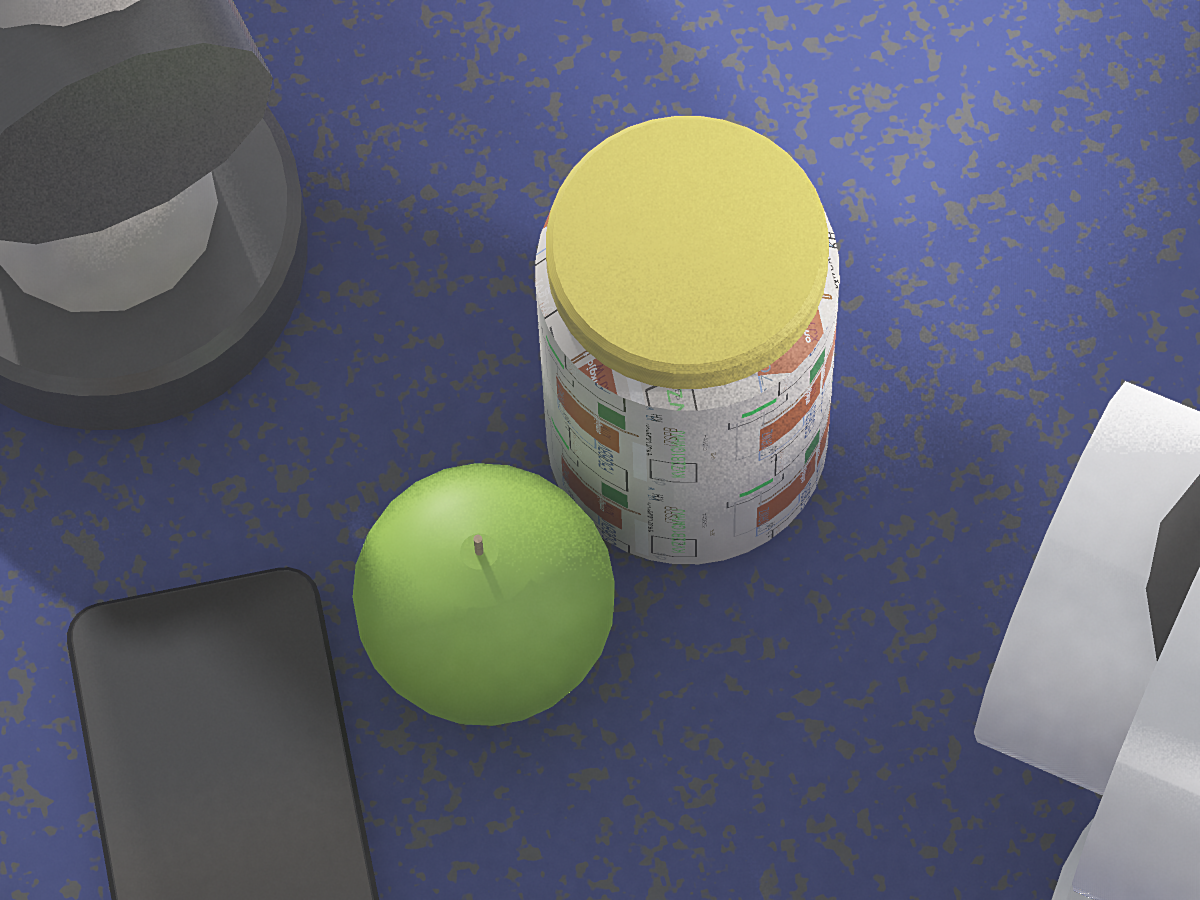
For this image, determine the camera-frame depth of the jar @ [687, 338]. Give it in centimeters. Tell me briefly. Roughly 132 cm from the viewpoint.
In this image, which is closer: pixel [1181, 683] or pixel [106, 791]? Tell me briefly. Going with pixel [1181, 683].
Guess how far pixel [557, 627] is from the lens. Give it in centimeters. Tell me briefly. About 139 cm.
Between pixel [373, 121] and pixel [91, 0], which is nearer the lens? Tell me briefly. It looks like pixel [91, 0] is nearer.
